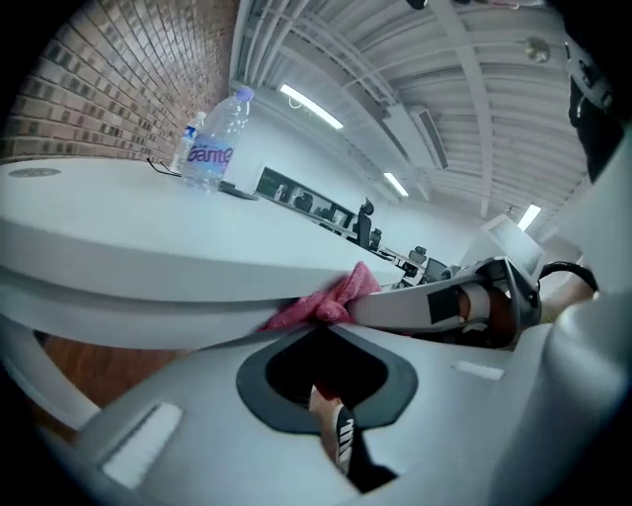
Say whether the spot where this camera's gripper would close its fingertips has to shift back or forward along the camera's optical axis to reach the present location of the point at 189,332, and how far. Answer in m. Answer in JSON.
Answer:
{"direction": "back", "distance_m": 0.049}

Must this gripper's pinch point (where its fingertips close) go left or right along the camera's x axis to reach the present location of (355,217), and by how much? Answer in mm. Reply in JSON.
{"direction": "right", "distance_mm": 1265}

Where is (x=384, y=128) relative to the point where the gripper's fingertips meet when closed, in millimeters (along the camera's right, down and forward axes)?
(1166, -2176, 2008)

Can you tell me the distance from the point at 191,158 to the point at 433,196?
5.166 metres

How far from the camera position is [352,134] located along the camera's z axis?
3.062m

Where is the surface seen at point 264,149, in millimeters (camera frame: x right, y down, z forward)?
(-1257, -2259, 2962)

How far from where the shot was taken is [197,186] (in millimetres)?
203

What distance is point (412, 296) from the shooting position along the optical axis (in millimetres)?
86

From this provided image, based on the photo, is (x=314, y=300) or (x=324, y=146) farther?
(x=324, y=146)

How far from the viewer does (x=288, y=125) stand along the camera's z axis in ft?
9.620

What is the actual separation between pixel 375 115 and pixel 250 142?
261.3 cm

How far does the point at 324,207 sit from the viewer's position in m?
4.483

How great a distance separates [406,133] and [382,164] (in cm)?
166.7

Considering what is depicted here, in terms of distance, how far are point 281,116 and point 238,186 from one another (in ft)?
5.975

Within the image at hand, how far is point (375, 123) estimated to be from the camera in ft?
6.723

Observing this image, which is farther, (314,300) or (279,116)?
(279,116)

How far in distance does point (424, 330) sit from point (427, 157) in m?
3.606

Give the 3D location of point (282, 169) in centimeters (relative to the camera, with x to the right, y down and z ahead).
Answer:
(-88.2, -192.9, 337.5)

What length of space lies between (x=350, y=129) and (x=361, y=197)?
2413 millimetres

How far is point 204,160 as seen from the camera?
0.182 meters

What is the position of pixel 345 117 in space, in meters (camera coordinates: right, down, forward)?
(0.558, -2.773, 2.541)

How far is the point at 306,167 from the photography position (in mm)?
3631

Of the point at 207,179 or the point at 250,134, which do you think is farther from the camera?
the point at 250,134

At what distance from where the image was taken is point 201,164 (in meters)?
0.182

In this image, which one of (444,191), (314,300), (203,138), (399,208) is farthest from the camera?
(399,208)

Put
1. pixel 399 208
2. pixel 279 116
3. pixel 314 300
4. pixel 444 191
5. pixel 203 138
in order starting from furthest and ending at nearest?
1. pixel 399 208
2. pixel 444 191
3. pixel 279 116
4. pixel 203 138
5. pixel 314 300

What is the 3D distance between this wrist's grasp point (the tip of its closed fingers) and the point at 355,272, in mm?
40
